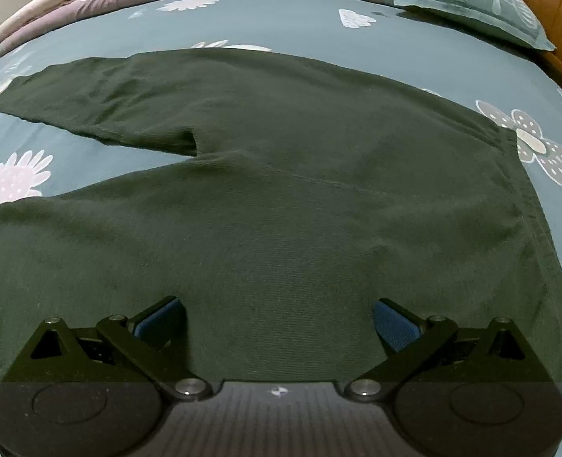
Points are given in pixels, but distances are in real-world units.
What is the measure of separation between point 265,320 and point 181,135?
0.481 feet

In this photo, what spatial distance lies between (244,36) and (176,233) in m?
0.341

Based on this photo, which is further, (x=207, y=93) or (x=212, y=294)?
(x=207, y=93)

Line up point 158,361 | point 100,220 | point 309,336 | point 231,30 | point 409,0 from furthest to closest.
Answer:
1. point 409,0
2. point 231,30
3. point 100,220
4. point 309,336
5. point 158,361

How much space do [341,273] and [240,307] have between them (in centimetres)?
5.4

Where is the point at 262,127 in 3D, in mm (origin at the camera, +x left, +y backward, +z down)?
(15, -218, -77)

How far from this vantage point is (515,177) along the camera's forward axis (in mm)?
192

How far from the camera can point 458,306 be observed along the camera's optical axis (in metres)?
0.135

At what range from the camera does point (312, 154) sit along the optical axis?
0.201 meters

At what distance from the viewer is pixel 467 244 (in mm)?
153

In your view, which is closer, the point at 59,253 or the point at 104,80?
the point at 59,253

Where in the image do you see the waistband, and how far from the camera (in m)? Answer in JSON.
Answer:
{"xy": [528, 205], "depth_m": 0.174}

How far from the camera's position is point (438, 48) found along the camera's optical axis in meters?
0.384

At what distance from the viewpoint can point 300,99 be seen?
24.6cm

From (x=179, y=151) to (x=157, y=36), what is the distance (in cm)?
34.9

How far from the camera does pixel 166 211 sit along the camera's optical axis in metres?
0.169

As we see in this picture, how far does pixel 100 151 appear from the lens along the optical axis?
21.7 cm

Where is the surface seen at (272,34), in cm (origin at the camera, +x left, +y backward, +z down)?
(1.2, -36.2, -27.9)
